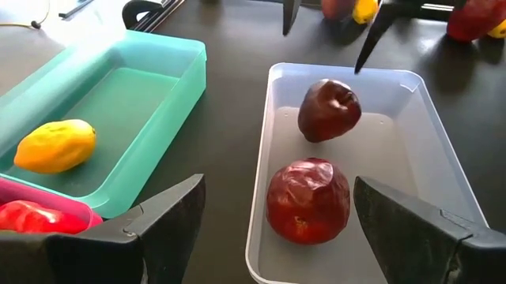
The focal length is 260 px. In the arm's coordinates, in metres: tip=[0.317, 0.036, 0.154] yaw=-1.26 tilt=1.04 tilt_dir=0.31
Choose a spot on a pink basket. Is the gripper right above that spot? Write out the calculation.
Pink basket: at (14, 192)
Going straight down, the gripper lands at: (267, 277)
Error right in the image ≈ -0.225 m
Error up in the image ≈ 0.056 m
Image right, in the arm's axes = (cos(yaw), sin(yaw)) = (cos(-1.26), sin(-1.26)) = (0.306, -0.952)
Image up, in the arm's axes = (-sin(yaw), cos(yaw)) = (0.952, 0.306)
Move = error right · image right + error up · image up = -0.225 · (0.306, -0.952) + 0.056 · (0.952, 0.306) = (-0.016, 0.231) m
New position = tip + move = (0.317, 0.036) + (-0.016, 0.231) = (0.301, 0.267) m
Length of the move = √((-0.016)² + 0.231²) = 0.232 m
Lined up (within 0.02 m)? 0.232 ≥ 0.02, so no
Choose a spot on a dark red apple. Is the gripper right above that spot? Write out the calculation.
Dark red apple: at (308, 192)
Going straight down, the gripper lands at: (267, 277)
Error right in the image ≈ 0.030 m
Error up in the image ≈ 0.041 m
Image right, in the arm's axes = (cos(yaw), sin(yaw)) = (cos(-1.26), sin(-1.26)) = (0.306, -0.952)
Image up, in the arm's axes = (-sin(yaw), cos(yaw)) = (0.952, 0.306)
Move = error right · image right + error up · image up = 0.030 · (0.306, -0.952) + 0.041 · (0.952, 0.306) = (0.048, -0.016) m
New position = tip + move = (0.317, 0.036) + (0.048, -0.016) = (0.365, 0.020) m
Length of the move = √(0.048² + (-0.016)²) = 0.051 m
Lined up (within 0.02 m)? 0.051 ≥ 0.02, so no
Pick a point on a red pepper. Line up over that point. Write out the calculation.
Red pepper: at (25, 217)
Going straight down, the gripper lands at: (267, 277)
Error right in the image ≈ -0.185 m
Error up in the image ≈ 0.026 m
Image right, in the arm's axes = (cos(yaw), sin(yaw)) = (cos(-1.26), sin(-1.26)) = (0.306, -0.952)
Image up, in the arm's axes = (-sin(yaw), cos(yaw)) = (0.952, 0.306)
Move = error right · image right + error up · image up = -0.185 · (0.306, -0.952) + 0.026 · (0.952, 0.306) = (-0.032, 0.184) m
New position = tip + move = (0.317, 0.036) + (-0.032, 0.184) = (0.285, 0.220) m
Length of the move = √((-0.032)² + 0.184²) = 0.187 m
Lined up before the move (within 0.02 m)? 0.187 ≥ 0.02, so no
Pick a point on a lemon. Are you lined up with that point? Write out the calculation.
Lemon: at (57, 147)
Going straight down, the gripper lands at: (267, 277)
Error right in the image ≈ -0.219 m
Error up in the image ≈ 0.115 m
Image right, in the arm's axes = (cos(yaw), sin(yaw)) = (cos(-1.26), sin(-1.26)) = (0.306, -0.952)
Image up, in the arm's axes = (-sin(yaw), cos(yaw)) = (0.952, 0.306)
Move = error right · image right + error up · image up = -0.219 · (0.306, -0.952) + 0.115 · (0.952, 0.306) = (0.042, 0.244) m
New position = tip + move = (0.317, 0.036) + (0.042, 0.244) = (0.359, 0.280) m
Length of the move = √(0.042² + 0.244²) = 0.248 m
Lined up (within 0.02 m)? 0.248 ≥ 0.02, so no
